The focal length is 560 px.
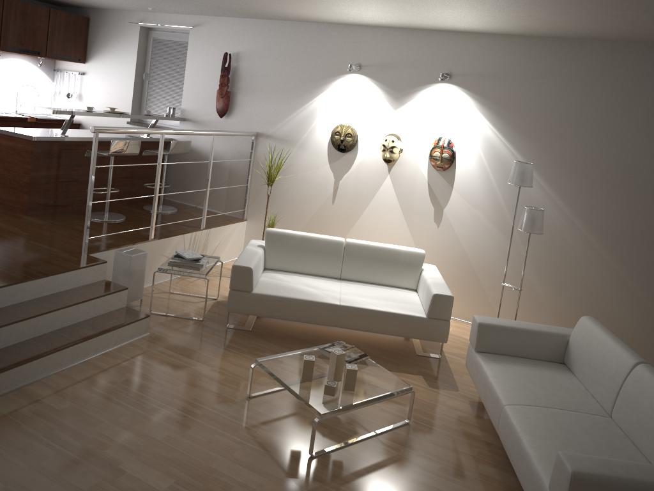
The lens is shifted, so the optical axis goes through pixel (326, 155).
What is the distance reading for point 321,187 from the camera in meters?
6.18

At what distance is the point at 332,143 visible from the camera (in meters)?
6.08

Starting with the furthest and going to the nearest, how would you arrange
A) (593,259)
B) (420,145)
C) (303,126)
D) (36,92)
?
(36,92) → (303,126) → (420,145) → (593,259)

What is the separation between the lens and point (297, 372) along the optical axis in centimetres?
348

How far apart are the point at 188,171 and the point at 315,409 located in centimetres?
444

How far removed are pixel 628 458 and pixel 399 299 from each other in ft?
6.96

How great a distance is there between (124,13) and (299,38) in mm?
2731

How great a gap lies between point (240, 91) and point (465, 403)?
13.8 ft

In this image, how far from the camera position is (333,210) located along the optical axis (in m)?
6.12

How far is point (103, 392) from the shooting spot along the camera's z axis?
342 cm

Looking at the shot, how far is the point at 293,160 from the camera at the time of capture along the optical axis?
6336mm

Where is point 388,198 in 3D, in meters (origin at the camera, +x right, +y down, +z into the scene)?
(0.64, 0.44, 5.83)

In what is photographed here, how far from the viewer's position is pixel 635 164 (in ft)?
15.8

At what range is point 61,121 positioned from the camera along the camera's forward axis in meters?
7.67

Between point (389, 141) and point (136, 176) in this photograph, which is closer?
point (389, 141)

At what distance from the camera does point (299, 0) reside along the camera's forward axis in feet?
16.2

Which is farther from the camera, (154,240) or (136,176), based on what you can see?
(136,176)

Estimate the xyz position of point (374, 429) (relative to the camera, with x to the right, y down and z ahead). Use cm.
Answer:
(29, 167, 341)

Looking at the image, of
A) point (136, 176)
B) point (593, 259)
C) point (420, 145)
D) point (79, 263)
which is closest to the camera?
point (79, 263)

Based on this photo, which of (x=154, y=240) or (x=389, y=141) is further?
(x=389, y=141)

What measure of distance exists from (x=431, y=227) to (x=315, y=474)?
3.08m

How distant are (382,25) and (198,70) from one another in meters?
2.48

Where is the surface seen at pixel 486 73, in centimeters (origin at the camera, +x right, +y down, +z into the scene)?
(153, -79, 536)
